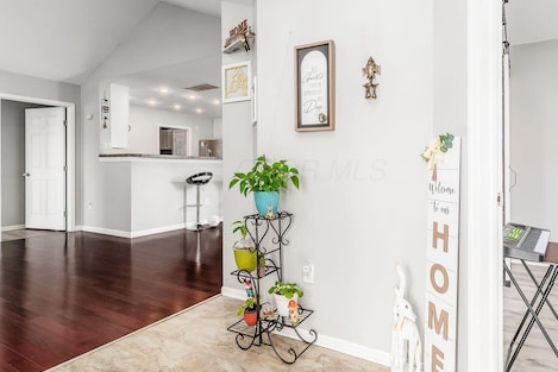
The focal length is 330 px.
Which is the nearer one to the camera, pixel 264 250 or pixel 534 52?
pixel 264 250

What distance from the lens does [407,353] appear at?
1730 mm

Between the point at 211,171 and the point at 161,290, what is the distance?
11.6 feet

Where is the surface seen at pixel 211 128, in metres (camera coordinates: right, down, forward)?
(-1.96, -1.71, 9.98)

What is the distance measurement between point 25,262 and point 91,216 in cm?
185

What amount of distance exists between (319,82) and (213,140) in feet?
26.1

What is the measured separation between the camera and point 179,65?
470cm

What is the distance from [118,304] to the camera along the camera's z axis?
287cm

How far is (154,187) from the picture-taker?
561 centimetres

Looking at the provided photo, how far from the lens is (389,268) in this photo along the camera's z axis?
185 centimetres

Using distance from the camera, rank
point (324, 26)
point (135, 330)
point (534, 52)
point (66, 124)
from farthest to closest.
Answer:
1. point (66, 124)
2. point (534, 52)
3. point (135, 330)
4. point (324, 26)

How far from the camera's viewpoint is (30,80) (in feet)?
18.2

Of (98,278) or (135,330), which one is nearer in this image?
(135,330)

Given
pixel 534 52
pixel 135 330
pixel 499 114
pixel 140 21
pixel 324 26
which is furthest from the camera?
pixel 140 21

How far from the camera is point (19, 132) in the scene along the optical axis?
21.4 ft

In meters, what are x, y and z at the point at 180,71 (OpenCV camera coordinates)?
(-1.44, -1.70, 5.00)

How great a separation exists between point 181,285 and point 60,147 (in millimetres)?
4231

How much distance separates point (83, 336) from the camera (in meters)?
2.36

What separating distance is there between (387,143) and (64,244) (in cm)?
505

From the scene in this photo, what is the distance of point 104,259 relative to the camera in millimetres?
4232

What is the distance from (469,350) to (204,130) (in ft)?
30.1

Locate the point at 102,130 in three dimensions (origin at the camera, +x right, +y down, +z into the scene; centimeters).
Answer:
(-291, -95, 583)

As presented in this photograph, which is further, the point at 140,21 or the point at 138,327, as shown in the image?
the point at 140,21
